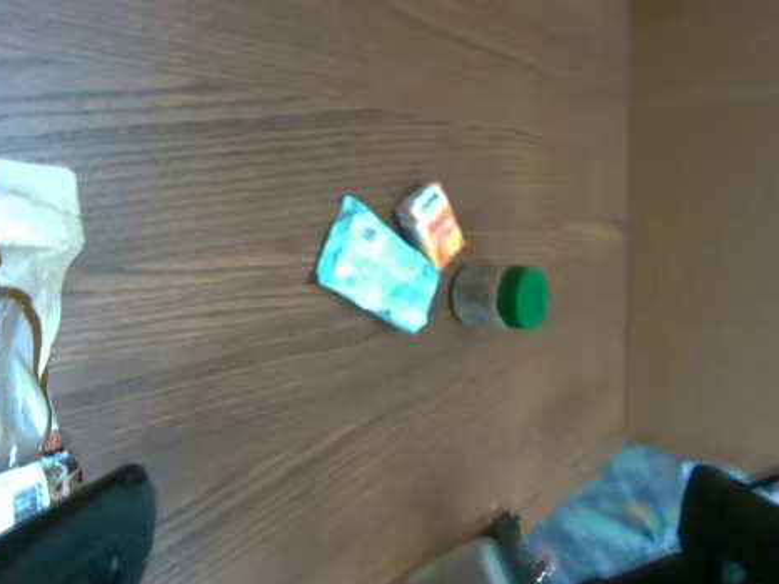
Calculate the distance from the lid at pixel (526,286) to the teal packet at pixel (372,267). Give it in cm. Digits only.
16.5
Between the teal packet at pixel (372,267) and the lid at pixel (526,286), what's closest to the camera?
teal packet
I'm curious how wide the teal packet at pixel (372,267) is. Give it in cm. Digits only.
7.3
